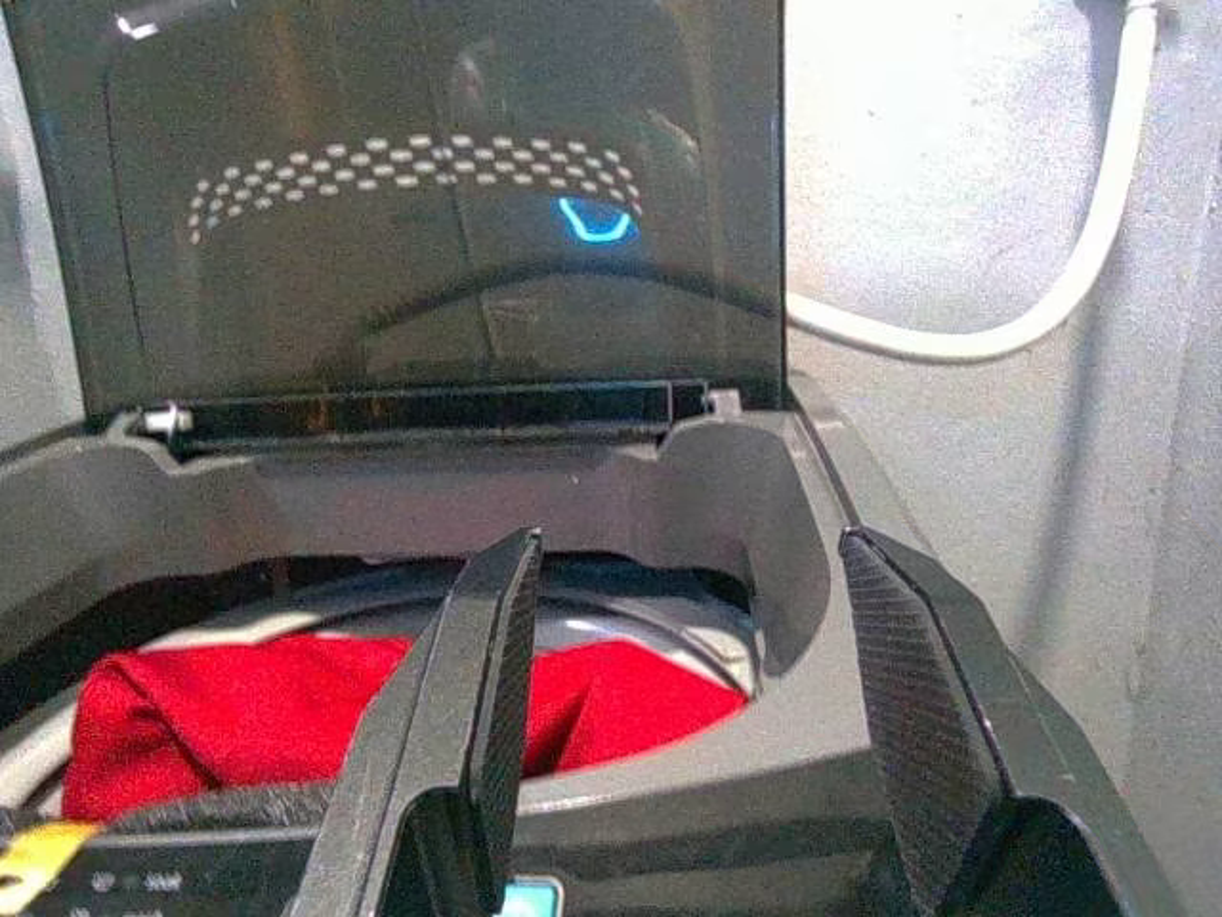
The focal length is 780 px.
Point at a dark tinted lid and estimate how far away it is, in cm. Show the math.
Location: (329, 195)
Opposite edges: (54, 207), (779, 200)
Size in pixels = sqrt((779 - 54)^2 + (207 - 200)^2) = 725 px
True size: about 41.0 cm
Depth = focal length * true size / size in pixels = 780 * 41.0 / 725 = 44.1 cm
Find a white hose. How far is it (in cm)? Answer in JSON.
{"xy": [812, 316], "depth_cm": 43.8}
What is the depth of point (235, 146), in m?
0.434
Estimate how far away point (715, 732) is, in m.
0.193
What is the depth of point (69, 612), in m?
0.417
